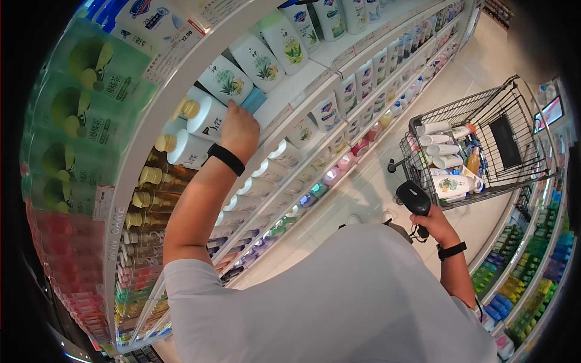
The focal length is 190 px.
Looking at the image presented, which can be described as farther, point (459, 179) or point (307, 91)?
point (459, 179)

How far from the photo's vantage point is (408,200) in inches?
15.96

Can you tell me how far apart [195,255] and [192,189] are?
0.108 m

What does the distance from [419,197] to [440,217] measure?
7.5 cm

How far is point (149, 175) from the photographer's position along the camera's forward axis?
28.6cm

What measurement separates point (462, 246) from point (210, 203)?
0.545 m

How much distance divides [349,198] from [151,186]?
1.238 m

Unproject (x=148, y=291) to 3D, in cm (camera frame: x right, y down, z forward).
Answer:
(-65.6, 44.2, 51.2)

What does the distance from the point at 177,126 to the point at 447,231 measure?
2.115 ft

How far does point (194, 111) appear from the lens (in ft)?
0.920

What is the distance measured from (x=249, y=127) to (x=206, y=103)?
0.333ft

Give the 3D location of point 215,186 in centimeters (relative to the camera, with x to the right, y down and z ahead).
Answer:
(-13.4, -0.5, 27.7)

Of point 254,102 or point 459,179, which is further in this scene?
point 459,179

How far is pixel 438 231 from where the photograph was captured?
1.095 feet

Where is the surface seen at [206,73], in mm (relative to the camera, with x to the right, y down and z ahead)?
(-192, -242, 294)

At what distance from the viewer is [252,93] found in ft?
1.394

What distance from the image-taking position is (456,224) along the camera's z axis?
1066mm

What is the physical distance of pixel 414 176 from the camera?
730 millimetres

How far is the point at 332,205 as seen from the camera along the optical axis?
4.715 feet

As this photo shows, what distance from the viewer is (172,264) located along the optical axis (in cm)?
21.9
